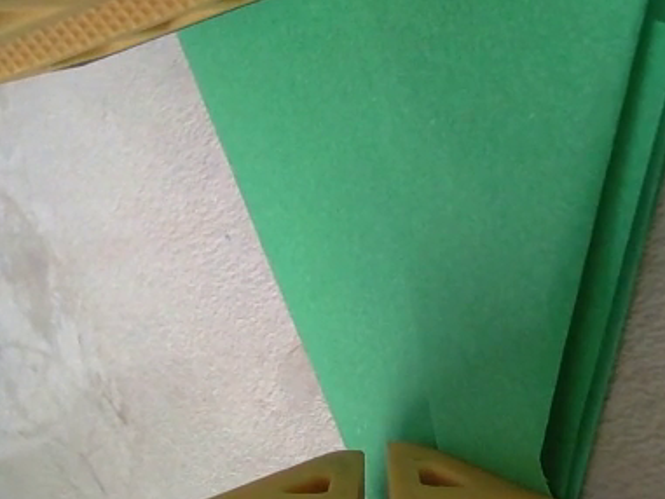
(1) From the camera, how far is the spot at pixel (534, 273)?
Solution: From the lens, the spot at pixel (534, 273) is about 0.07 m away.
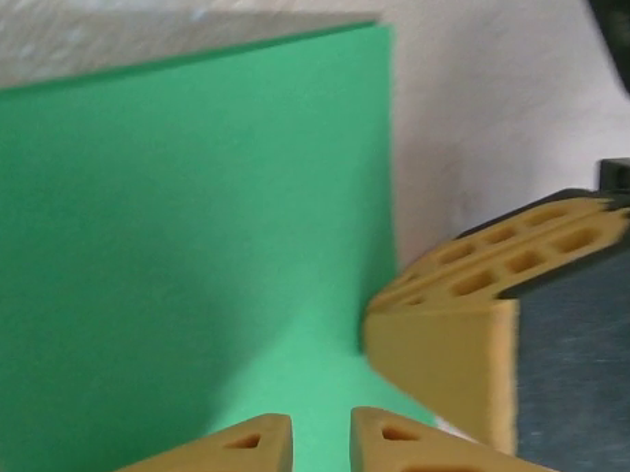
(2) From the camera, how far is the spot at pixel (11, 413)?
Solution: From the lens, the spot at pixel (11, 413) is about 0.08 m away.
